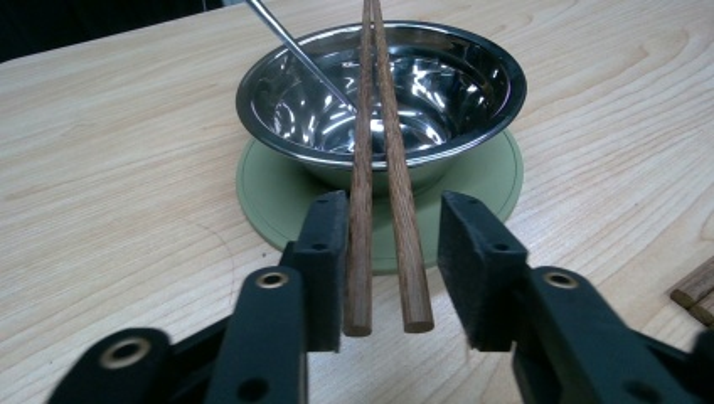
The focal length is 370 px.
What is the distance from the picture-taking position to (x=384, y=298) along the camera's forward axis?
153 mm

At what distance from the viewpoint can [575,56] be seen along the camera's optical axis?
0.283 meters

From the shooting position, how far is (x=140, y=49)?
0.348 meters

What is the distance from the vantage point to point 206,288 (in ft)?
0.533

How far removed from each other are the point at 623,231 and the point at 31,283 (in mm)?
278

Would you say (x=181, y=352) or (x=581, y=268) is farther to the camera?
(x=581, y=268)

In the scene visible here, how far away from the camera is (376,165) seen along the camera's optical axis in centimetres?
12.0

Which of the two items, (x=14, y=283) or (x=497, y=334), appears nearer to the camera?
(x=497, y=334)

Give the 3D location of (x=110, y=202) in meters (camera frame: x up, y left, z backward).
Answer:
(0.000, 0.139, -0.205)

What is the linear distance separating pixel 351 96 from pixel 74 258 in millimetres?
168

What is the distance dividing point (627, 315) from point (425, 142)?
11.9 centimetres

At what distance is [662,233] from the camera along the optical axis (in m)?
0.166

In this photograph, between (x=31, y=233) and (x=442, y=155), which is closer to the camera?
(x=442, y=155)

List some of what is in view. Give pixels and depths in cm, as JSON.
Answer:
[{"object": "thin metal utensil", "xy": [295, 46], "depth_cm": 20.8}, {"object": "round green mat", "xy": [278, 194], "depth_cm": 19.5}, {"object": "shiny steel bowl", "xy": [455, 93], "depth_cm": 20.3}, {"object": "flat dark wooden strip", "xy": [694, 292], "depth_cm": 14.0}]

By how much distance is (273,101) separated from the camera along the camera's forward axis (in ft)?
0.632

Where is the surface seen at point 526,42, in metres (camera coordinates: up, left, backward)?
(0.134, -0.141, -0.304)

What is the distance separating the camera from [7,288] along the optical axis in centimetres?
17.0

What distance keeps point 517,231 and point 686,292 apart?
6.4 centimetres
